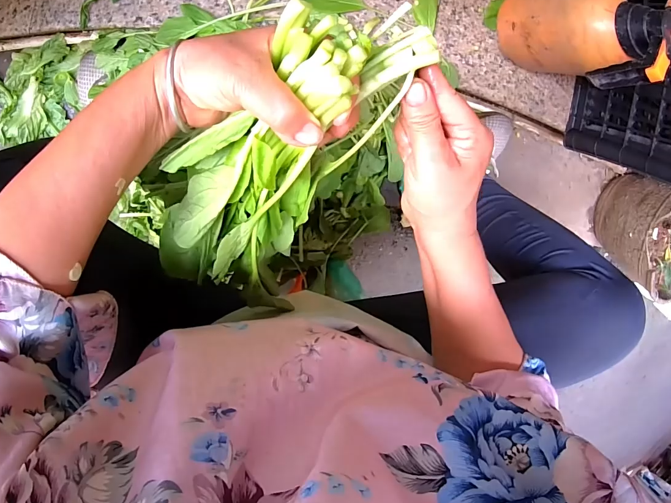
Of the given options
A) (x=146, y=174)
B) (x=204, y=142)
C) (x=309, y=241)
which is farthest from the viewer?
(x=309, y=241)

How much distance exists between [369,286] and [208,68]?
2.395ft

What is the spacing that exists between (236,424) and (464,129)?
0.213 m

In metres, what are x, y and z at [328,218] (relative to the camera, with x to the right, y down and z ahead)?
(-0.010, -0.048, 0.548)

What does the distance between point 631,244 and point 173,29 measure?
0.961 meters

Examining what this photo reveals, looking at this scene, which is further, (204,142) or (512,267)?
(512,267)

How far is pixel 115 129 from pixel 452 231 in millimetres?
218

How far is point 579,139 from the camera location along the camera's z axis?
550 millimetres

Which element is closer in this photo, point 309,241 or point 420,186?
point 420,186

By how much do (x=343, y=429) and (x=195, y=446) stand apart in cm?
7.4

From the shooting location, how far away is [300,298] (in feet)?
1.206

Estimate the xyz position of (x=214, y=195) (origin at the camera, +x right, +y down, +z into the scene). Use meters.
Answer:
(-0.079, -0.036, 0.237)

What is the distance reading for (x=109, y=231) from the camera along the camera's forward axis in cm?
31.1

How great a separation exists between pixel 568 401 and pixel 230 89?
182.2 centimetres

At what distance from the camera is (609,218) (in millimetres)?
753

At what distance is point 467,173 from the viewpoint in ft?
0.737

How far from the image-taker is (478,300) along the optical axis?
0.281m

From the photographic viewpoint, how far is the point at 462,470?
0.525 feet

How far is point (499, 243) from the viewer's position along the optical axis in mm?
484

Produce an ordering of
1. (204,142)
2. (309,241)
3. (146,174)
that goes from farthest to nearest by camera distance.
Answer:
(309,241), (146,174), (204,142)

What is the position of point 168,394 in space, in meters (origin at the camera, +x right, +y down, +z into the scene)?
(-0.085, 0.071, 0.167)

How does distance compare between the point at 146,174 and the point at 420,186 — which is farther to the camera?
the point at 146,174

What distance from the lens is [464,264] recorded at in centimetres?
26.0
